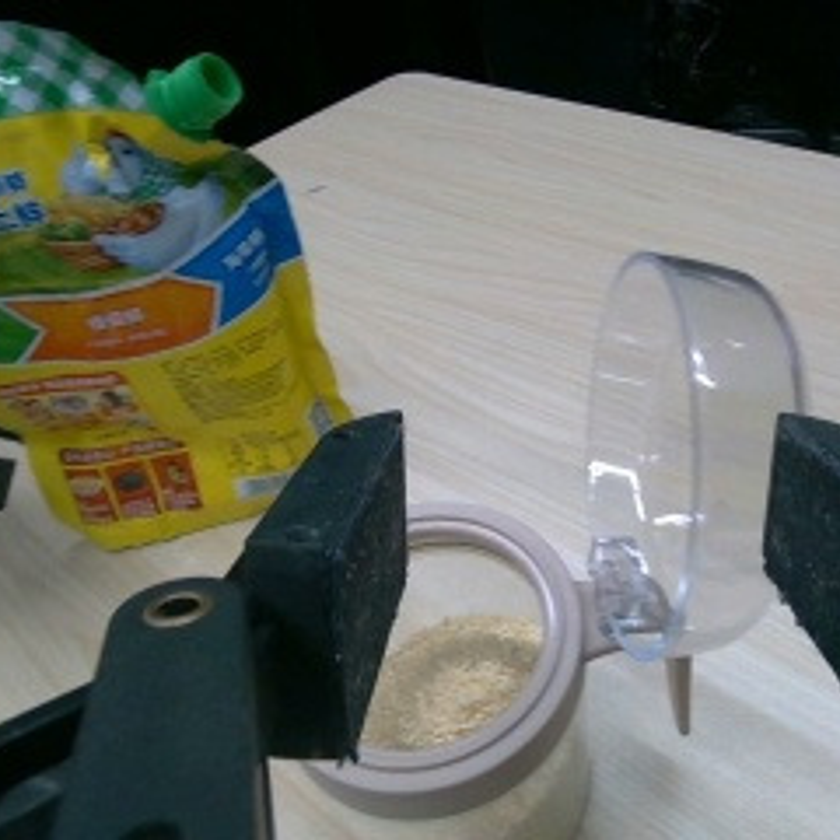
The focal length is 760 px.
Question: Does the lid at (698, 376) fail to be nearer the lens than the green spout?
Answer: no

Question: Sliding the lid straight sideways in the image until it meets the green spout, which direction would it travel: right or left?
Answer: left

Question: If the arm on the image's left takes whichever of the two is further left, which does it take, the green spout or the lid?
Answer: the green spout

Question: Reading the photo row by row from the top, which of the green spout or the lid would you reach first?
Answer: the green spout

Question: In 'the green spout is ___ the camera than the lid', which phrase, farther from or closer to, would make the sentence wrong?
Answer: closer to

